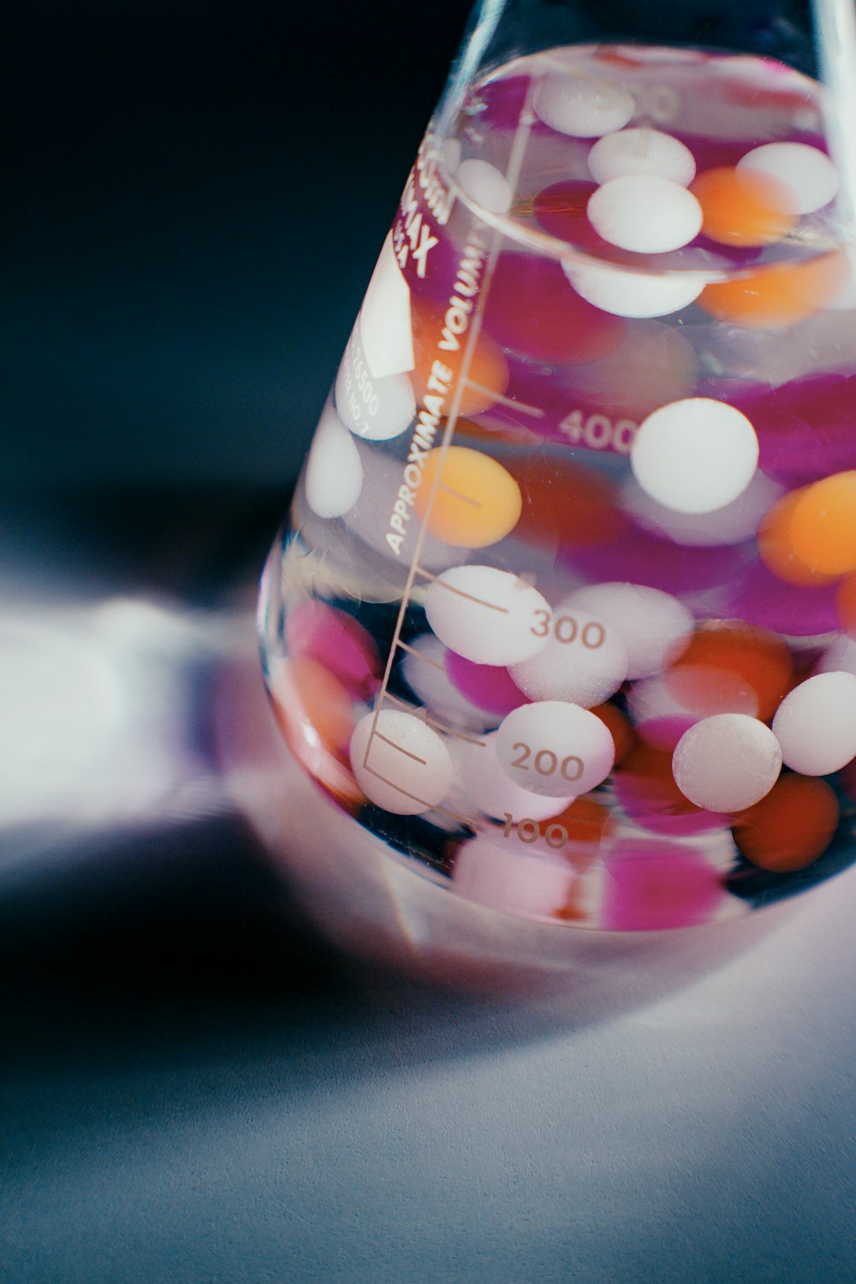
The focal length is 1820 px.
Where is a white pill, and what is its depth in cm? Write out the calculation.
Location: (704, 523)
Edges: (634, 518), (768, 511)
Size in the image = √((768 − 634)² + (518 − 511)²) = 134 px
True size ≈ 1.3 cm
Depth = focal length × true size / size in the image = 1820 × 1.3 / 134 = 17.7 cm
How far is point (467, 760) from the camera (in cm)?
18.5
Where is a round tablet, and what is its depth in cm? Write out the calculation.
Location: (634, 289)
Edges: (568, 280), (698, 294)
Size in the image = √((698 − 568)² + (294 − 280)²) = 131 px
True size ≈ 1.2 cm
Depth = focal length × true size / size in the image = 1820 × 1.2 / 131 = 16.7 cm
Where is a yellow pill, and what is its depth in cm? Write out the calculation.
Location: (467, 498)
Edges: (425, 464), (511, 531)
Size in the image = √((511 − 425)² + (531 − 464)²) = 109 px
True size ≈ 1.1 cm
Depth = focal length × true size / size in the image = 1820 × 1.1 / 109 = 18.4 cm
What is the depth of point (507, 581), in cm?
17.7
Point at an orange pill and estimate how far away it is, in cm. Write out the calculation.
Location: (776, 293)
Edges: (704, 311), (848, 275)
Size in the image = √((848 − 704)² + (311 − 275)²) = 148 px
True size ≈ 1.4 cm
Depth = focal length × true size / size in the image = 1820 × 1.4 / 148 = 17.2 cm
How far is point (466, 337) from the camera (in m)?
0.18
